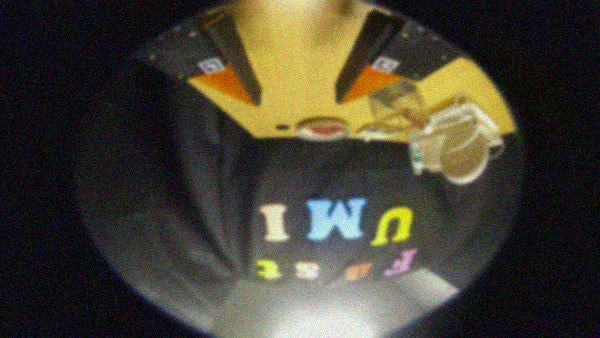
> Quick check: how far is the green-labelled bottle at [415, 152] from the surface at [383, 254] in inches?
Roughly 35.3 in.
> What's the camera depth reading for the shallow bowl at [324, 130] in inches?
19.4 in, roughly.
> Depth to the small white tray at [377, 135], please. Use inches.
It's 21.6 in away.
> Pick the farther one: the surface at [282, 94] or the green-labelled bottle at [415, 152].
I think the green-labelled bottle at [415, 152].
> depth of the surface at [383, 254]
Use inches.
It's roughly 31.2 in from the lens.
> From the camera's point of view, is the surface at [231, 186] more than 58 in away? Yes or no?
no
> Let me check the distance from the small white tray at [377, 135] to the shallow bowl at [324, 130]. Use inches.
roughly 9.5 in
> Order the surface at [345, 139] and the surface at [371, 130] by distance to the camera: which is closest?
Going with the surface at [371, 130].
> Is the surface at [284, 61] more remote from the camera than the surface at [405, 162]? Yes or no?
no
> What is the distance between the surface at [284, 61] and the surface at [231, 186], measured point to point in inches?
About 33.3 in.
